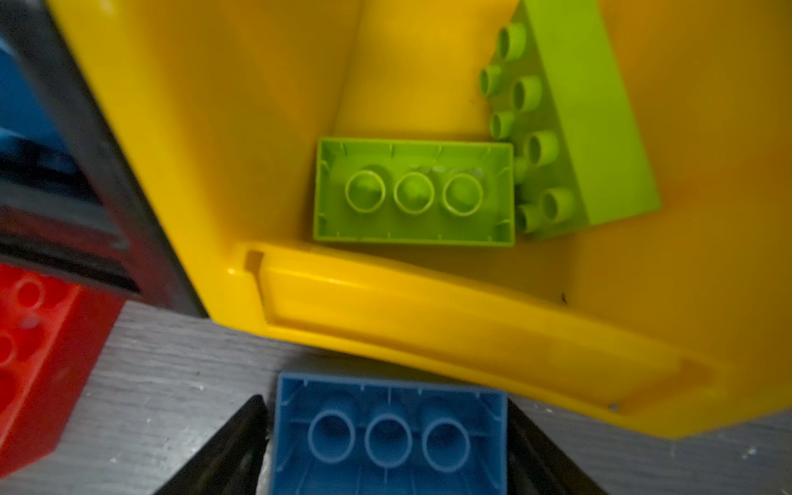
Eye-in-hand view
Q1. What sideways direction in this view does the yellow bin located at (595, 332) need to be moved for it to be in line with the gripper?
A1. left

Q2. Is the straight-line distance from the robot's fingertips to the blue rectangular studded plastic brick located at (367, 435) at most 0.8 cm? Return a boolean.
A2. false

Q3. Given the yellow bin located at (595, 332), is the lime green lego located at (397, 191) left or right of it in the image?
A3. left

